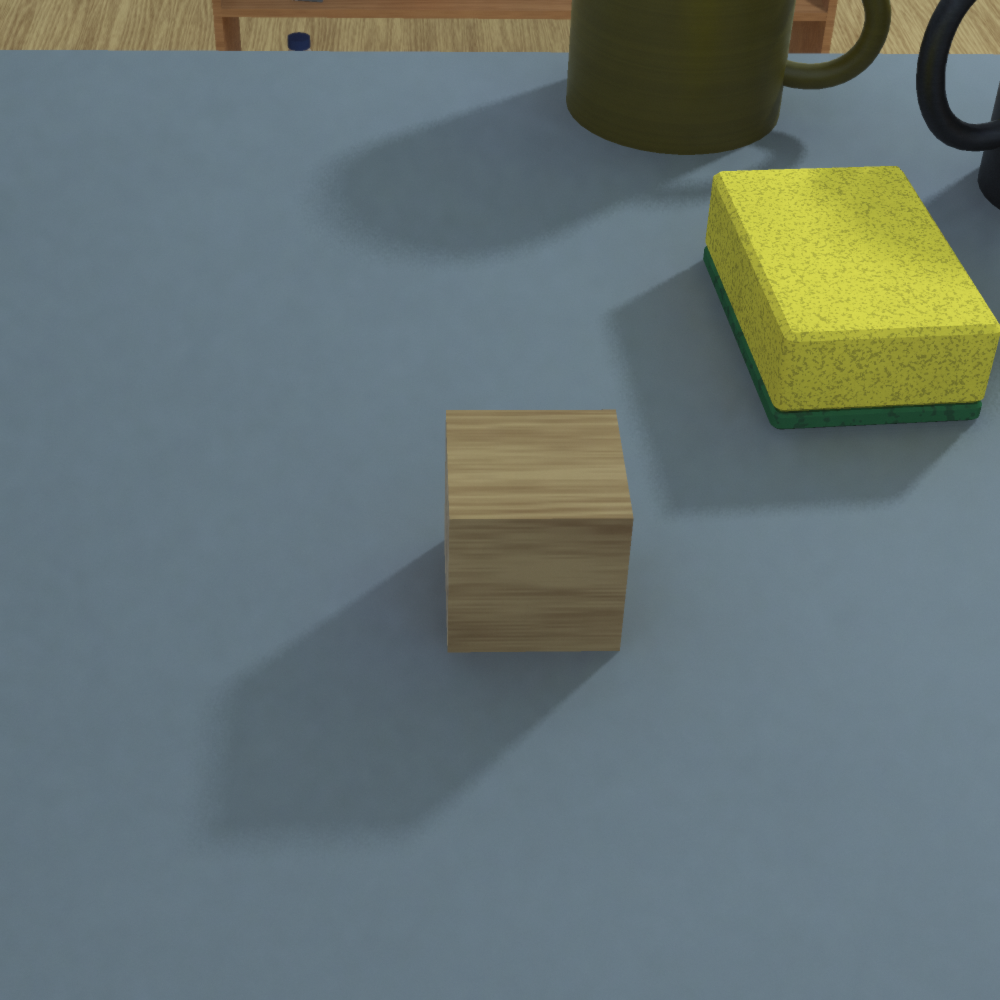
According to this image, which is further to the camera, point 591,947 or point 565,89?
point 565,89

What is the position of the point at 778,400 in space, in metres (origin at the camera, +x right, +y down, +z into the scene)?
(0.083, -0.030, 0.507)

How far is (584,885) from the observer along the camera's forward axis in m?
0.38

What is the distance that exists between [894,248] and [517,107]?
202 millimetres

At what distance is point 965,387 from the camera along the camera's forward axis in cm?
51.1

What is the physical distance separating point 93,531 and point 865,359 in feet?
0.75

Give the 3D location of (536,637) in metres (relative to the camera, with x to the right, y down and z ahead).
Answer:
(0.009, 0.035, 0.433)

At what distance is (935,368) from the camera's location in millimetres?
505

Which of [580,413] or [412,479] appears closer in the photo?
[580,413]

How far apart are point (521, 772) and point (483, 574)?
50 millimetres

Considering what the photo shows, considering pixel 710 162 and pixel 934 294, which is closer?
pixel 934 294

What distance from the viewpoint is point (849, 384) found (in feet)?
1.66

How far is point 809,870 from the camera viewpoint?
1.258ft

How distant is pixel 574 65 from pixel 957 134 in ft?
0.49

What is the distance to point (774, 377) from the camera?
50.7cm

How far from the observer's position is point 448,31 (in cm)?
263.8

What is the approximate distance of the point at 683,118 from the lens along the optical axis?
2.100 feet
